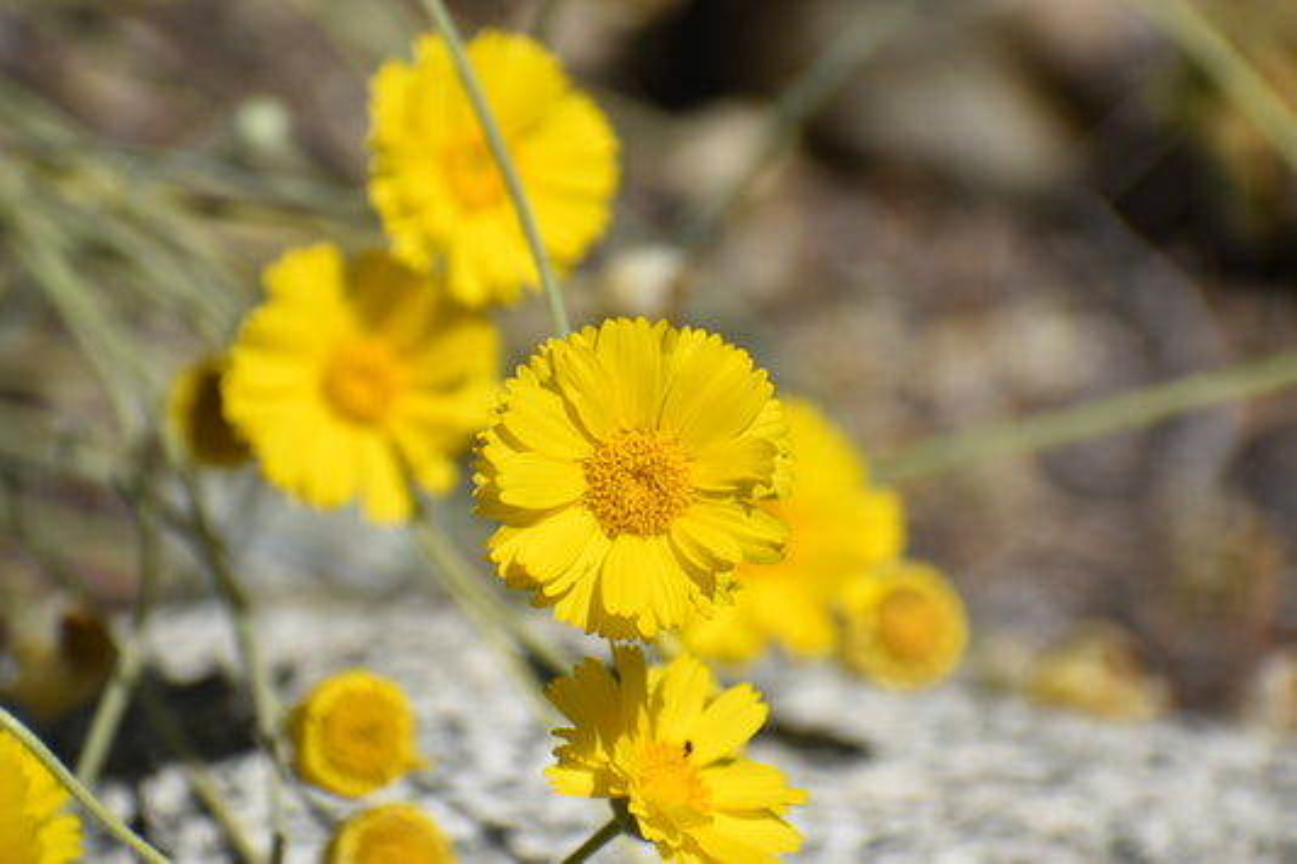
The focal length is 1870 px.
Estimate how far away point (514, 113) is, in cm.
35.2
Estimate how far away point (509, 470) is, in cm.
25.1
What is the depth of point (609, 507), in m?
0.263
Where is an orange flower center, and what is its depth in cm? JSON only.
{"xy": [638, 483], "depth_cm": 26.2}
